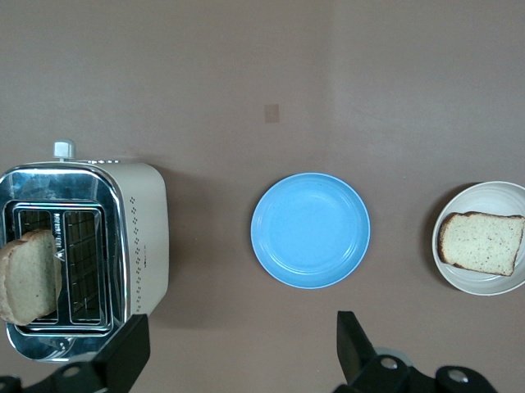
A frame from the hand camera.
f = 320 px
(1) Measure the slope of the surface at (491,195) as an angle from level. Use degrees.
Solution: 10 degrees.
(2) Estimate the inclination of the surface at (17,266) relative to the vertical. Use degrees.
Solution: 8 degrees.
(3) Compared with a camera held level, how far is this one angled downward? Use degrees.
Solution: 83 degrees.
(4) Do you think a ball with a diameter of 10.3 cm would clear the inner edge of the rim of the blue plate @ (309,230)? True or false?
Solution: True.
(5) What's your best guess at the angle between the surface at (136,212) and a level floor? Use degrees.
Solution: 88 degrees.
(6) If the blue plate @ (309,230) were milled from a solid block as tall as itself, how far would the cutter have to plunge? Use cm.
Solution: 1.4 cm.
